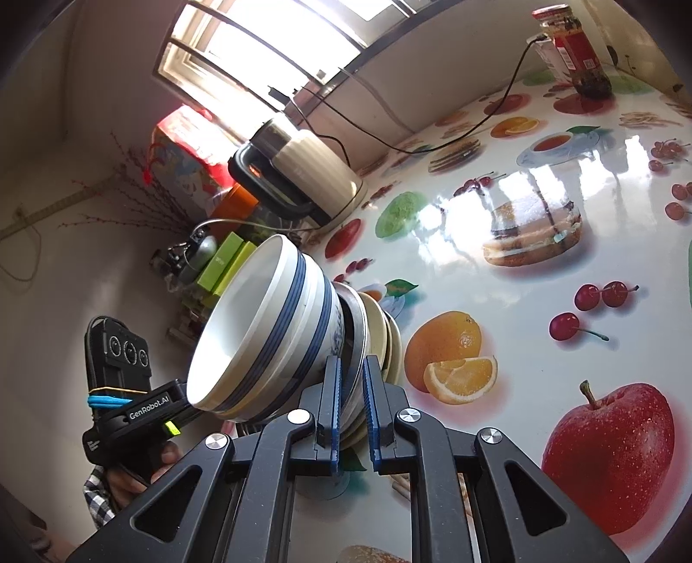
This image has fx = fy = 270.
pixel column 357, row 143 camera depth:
580 mm
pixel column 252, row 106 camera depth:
574 mm
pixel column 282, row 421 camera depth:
74 mm
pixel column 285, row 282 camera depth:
112 mm
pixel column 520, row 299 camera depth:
155 mm
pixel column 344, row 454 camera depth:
189 mm
